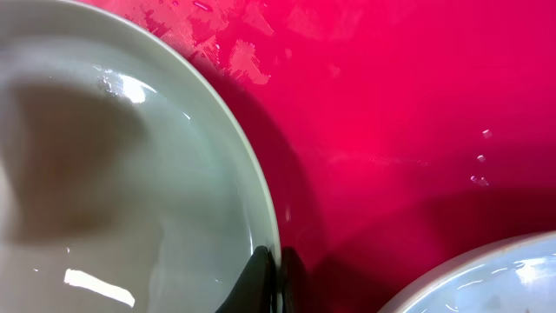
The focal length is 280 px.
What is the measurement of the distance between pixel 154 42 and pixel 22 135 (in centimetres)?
6.9

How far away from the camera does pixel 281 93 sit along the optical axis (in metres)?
0.10

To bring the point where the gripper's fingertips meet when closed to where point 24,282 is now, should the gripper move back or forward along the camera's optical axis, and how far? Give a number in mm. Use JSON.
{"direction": "forward", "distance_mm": 21}

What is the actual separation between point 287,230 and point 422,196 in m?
0.05

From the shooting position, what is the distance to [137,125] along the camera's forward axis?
10.8 centimetres

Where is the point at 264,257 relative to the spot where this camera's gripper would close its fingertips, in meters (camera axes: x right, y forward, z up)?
(-0.003, -0.013, 0.005)

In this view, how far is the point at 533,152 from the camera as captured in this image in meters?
0.09

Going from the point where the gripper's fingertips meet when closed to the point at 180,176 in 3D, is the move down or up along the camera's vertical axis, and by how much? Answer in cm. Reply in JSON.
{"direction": "up", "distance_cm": 2.7}

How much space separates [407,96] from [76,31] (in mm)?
126

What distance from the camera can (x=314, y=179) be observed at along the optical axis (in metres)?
0.10

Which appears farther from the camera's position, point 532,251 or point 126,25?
point 126,25

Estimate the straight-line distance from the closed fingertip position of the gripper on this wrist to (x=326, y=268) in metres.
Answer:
0.02

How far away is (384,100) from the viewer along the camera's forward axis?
0.324 ft

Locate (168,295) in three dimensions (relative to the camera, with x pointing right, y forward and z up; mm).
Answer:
(-42, 110, -55)

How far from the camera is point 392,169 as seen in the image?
0.10 metres

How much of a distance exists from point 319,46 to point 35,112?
116 mm

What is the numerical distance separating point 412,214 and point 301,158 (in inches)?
1.71

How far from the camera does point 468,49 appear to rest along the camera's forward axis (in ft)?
0.31

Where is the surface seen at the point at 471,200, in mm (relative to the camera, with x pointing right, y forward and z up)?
(68, 96, -15)

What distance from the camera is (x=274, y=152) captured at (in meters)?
0.10

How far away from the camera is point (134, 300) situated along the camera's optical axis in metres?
0.11

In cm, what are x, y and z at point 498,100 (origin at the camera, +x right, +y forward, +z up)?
(7.6, 9.5, 1.9)

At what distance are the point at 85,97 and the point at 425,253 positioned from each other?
14.0 cm

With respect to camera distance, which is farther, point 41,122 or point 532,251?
point 41,122
